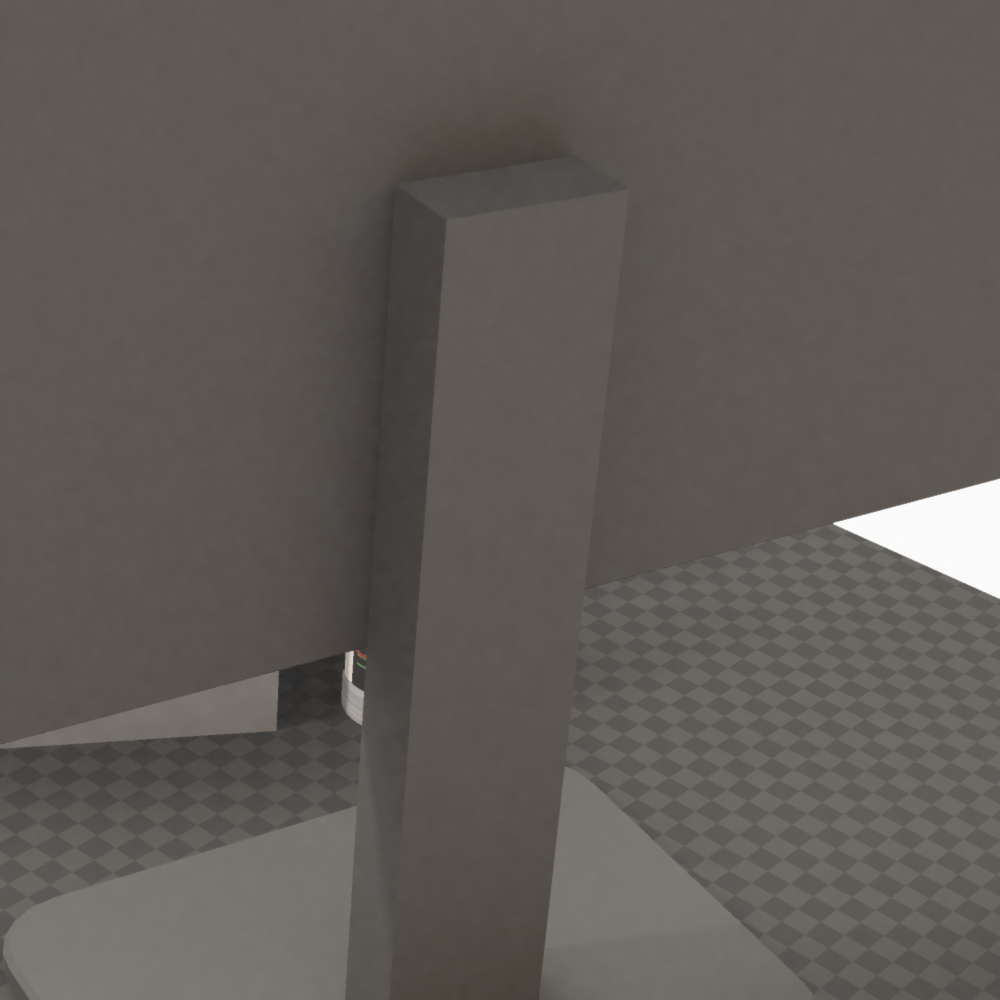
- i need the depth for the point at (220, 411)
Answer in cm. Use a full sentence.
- Along the camera's viewing axis, the point at (220, 411) is 61.8 cm out.
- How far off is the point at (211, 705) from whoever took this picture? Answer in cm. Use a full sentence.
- The photo places the point at (211, 705) at a depth of 87.6 cm.
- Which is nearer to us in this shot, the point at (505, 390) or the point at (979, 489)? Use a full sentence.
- In the depth comparison of the point at (505, 390) and the point at (979, 489), the closer one is the point at (505, 390).
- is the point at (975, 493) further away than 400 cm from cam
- no
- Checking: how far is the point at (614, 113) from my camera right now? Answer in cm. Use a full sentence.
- The z-distance from the camera to the point at (614, 113) is 64.4 cm.
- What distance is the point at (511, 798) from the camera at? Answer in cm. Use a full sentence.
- The point at (511, 798) lies at roughly 70.5 cm from the camera.
